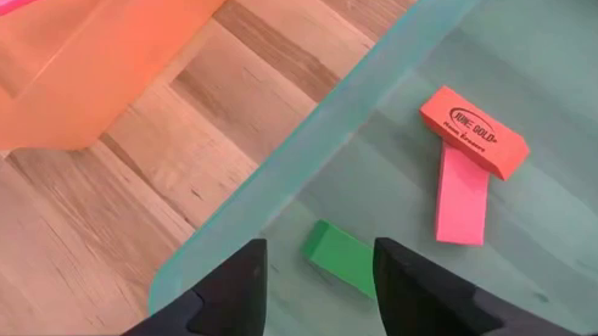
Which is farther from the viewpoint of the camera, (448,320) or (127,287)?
(127,287)

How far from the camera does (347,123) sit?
20.2 centimetres

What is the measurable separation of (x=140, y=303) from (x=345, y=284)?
0.345 ft

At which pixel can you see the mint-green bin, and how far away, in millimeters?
[573,112], 197 millimeters

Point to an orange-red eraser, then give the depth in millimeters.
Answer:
[473,130], 186 millimeters

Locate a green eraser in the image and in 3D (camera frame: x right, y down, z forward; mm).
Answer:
(340, 257), at (19, 42, 186)

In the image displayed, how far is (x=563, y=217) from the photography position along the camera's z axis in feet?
0.62

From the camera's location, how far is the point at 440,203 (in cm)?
18.7

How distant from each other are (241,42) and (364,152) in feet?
0.29

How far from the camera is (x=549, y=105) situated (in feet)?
0.65

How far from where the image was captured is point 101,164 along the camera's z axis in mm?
210

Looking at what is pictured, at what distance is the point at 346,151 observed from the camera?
20.2 centimetres

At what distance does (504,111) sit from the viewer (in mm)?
199

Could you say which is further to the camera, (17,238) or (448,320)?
(17,238)

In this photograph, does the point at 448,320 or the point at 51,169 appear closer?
the point at 448,320

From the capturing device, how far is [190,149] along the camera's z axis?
20.8cm

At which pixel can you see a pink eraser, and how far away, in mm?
(460, 196), 186 mm

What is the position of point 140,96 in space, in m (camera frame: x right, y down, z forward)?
(-0.086, -0.039, 0.214)

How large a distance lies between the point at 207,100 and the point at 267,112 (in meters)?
0.03

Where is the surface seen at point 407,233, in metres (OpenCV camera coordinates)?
(0.053, 0.032, 0.194)

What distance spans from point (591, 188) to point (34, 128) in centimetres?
25.5
